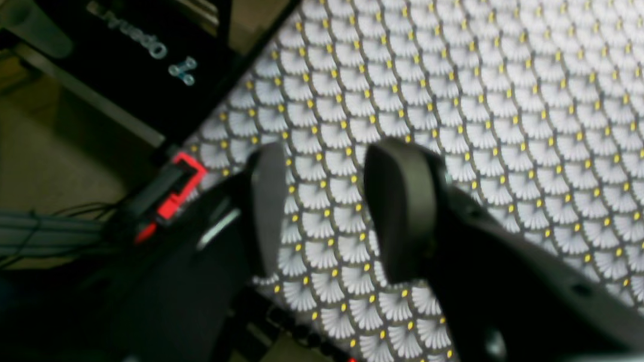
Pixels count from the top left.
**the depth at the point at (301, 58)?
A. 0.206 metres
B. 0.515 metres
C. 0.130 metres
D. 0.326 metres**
D

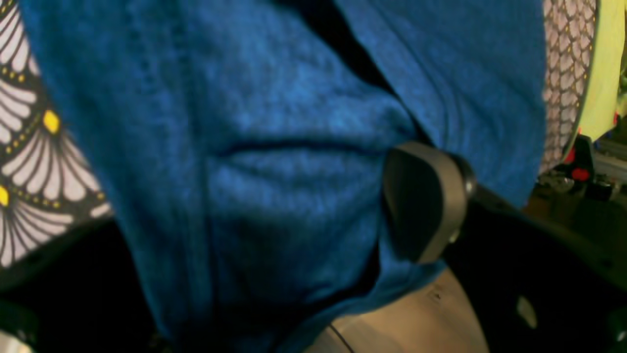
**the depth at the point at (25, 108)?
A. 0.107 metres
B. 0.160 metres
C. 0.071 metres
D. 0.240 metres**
C

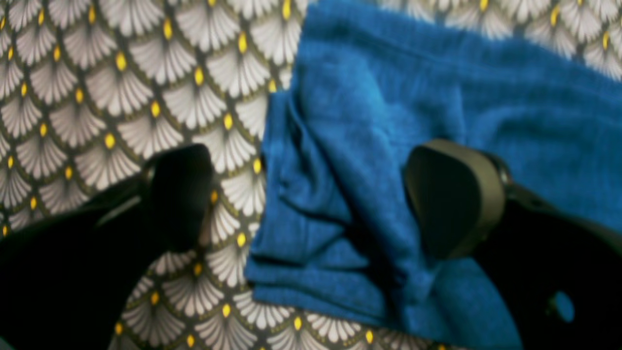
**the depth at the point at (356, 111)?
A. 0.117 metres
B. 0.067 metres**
A

